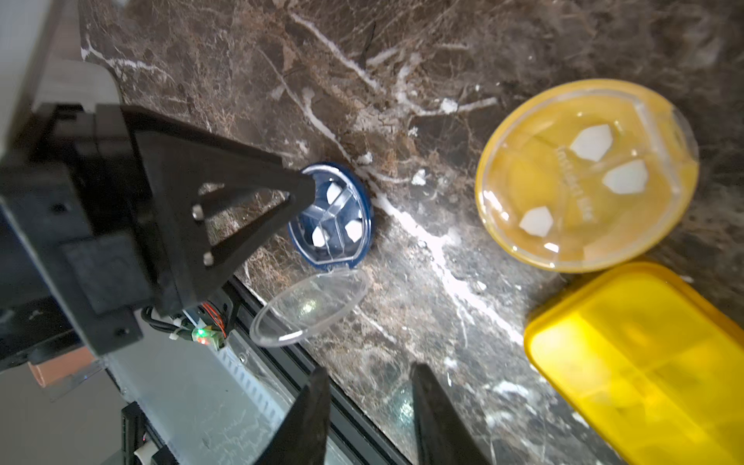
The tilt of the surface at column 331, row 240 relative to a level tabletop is 9 deg.
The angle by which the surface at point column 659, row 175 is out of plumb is 57 deg.
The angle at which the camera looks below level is 59 deg.
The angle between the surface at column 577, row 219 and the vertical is 62 deg.
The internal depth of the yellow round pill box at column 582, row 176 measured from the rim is 12 mm.
